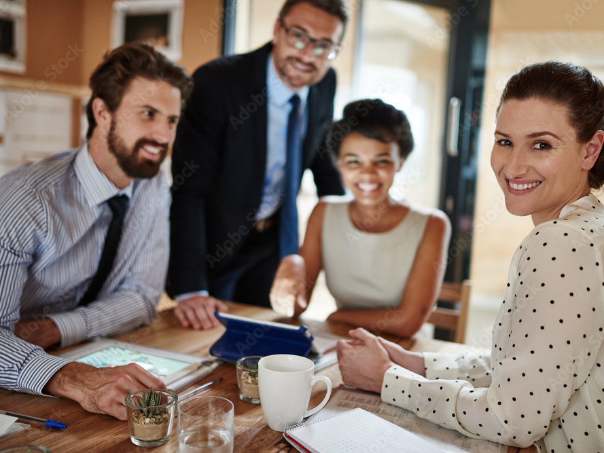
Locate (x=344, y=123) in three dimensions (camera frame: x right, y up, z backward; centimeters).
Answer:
(16, 38, -196)

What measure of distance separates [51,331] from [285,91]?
53.2 inches

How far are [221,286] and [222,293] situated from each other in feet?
0.11

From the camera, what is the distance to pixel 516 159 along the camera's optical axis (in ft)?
3.47

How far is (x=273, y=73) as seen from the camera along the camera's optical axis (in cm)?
225

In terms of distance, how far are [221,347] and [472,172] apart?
2.16 meters

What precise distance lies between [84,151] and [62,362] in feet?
2.38

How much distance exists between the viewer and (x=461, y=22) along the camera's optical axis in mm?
2935

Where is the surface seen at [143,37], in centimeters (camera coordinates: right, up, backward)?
(-98, 117, -329)

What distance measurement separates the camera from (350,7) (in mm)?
3280

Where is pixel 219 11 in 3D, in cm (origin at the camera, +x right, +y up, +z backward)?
(-50, 130, -322)

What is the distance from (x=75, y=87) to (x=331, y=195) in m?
1.79

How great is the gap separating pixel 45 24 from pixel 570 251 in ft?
9.88

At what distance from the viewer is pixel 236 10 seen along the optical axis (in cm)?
335

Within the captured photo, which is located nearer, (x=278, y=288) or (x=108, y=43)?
(x=278, y=288)

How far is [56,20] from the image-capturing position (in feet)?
9.98

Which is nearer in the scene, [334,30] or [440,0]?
[334,30]

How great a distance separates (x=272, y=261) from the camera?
249 centimetres

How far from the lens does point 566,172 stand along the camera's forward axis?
3.38 feet

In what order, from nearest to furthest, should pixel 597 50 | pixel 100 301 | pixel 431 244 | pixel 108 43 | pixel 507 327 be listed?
pixel 507 327
pixel 100 301
pixel 431 244
pixel 597 50
pixel 108 43

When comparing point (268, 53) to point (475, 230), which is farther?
point (475, 230)

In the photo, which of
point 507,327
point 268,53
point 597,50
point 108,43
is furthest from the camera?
point 108,43

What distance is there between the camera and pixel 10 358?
1.13 metres
